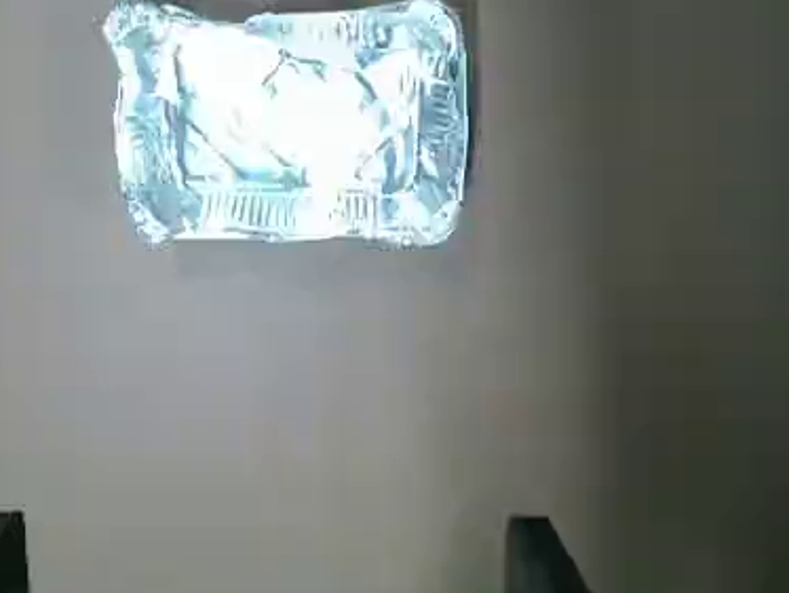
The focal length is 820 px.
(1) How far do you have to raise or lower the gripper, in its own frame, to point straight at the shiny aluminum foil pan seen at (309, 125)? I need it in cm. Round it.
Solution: It's 9 cm up in the gripper's frame.
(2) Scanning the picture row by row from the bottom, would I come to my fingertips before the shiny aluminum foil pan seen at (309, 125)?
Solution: Yes.
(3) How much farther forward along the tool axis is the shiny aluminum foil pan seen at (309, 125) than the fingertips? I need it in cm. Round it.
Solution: Estimated 41 cm.
